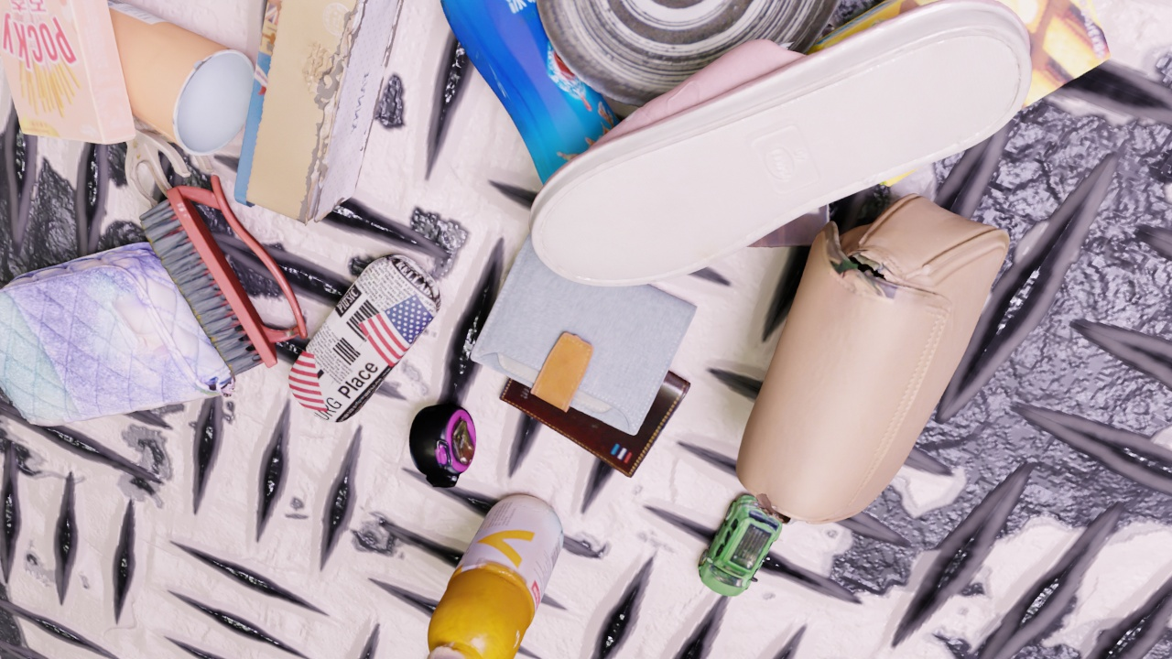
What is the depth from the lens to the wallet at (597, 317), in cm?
58.5
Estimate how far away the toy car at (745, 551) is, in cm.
64.5
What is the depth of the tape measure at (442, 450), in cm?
65.5
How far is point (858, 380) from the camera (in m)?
0.460
